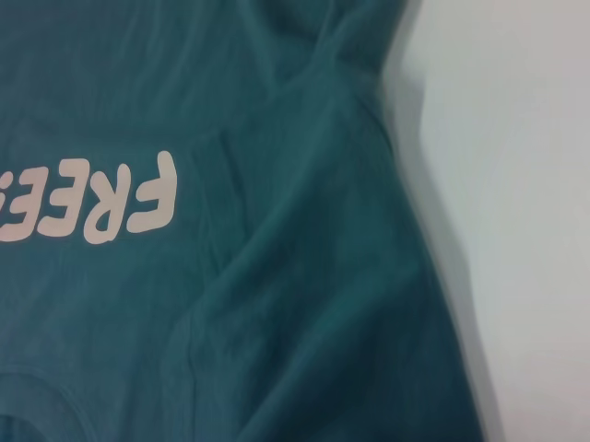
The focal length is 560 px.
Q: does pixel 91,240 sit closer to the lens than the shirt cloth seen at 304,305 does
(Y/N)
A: N
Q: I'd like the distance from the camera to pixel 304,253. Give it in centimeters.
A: 26.1 cm
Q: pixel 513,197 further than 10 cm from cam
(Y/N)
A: Y
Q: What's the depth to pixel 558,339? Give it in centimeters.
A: 20.7 cm
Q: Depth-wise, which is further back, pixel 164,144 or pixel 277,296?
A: Pixel 164,144
